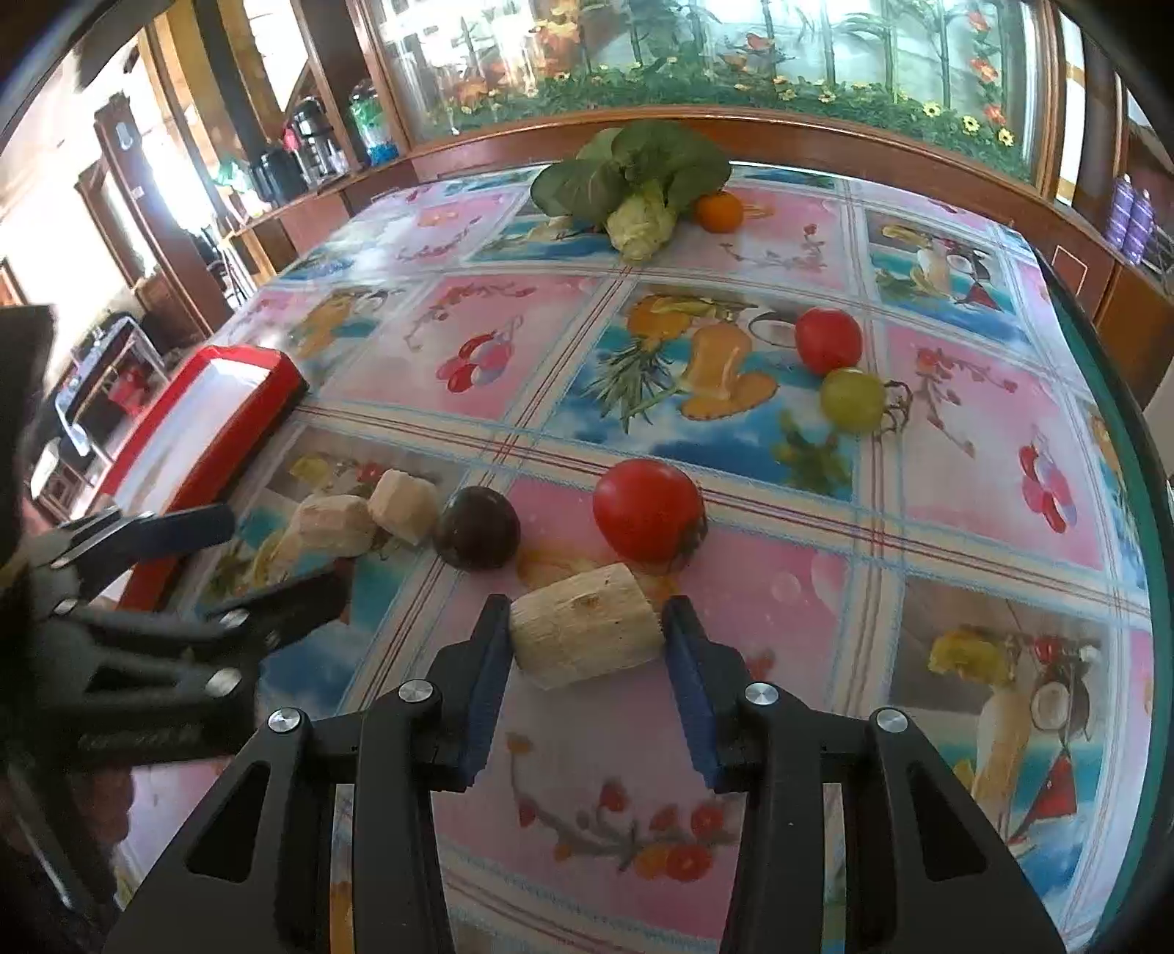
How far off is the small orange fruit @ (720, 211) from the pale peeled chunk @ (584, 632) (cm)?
28.1 centimeters

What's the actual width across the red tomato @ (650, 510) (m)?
0.036 meters

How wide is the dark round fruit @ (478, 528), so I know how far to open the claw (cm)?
2.8 centimeters

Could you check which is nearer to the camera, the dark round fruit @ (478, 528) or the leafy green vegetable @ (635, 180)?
the dark round fruit

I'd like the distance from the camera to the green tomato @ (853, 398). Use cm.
14.3 centimeters

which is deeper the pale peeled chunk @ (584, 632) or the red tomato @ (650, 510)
the red tomato

